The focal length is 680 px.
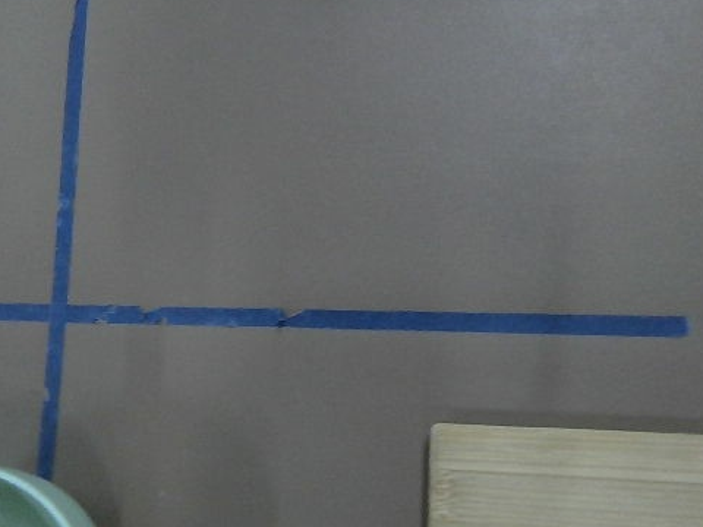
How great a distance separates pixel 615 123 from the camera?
1.124 ft

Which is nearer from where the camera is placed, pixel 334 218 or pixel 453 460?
pixel 453 460

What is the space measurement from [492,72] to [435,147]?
48 mm

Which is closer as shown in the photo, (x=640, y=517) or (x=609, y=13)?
(x=640, y=517)

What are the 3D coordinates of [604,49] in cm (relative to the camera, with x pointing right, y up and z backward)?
(12.8, 10.9, -34.8)

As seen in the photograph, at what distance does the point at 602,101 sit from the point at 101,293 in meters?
0.282

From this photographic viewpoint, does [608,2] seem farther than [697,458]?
Yes

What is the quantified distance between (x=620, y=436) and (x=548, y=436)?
0.102ft

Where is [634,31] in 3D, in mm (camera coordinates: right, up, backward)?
(143, 117, -347)

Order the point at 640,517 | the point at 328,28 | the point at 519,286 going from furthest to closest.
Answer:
the point at 328,28
the point at 519,286
the point at 640,517

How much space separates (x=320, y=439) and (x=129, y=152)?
19.0 centimetres

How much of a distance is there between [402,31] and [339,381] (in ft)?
0.617

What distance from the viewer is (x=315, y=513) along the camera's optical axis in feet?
1.112

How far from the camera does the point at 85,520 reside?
319mm

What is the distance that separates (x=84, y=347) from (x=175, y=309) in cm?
5.6

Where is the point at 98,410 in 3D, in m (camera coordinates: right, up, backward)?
(-0.136, -0.080, -0.360)

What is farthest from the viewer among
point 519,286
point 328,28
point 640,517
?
point 328,28

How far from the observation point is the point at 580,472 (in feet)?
1.015

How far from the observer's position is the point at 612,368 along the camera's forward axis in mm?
329

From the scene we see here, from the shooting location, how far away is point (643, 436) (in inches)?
12.13

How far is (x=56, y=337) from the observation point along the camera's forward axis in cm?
36.9

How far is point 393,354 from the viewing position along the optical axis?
344 mm

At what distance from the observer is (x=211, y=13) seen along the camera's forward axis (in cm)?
38.0
